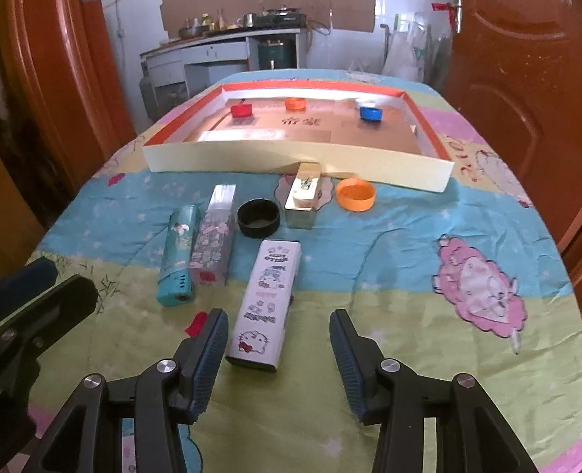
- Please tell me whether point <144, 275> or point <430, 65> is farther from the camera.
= point <430, 65>
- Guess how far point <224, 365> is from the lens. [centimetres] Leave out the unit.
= 11.9
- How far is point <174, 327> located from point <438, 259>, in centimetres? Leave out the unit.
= 17.4
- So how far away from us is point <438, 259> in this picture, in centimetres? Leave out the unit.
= 15.9
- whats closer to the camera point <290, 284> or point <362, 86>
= point <290, 284>
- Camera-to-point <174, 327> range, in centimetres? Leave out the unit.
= 13.4
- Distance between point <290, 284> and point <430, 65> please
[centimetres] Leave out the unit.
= 172.5
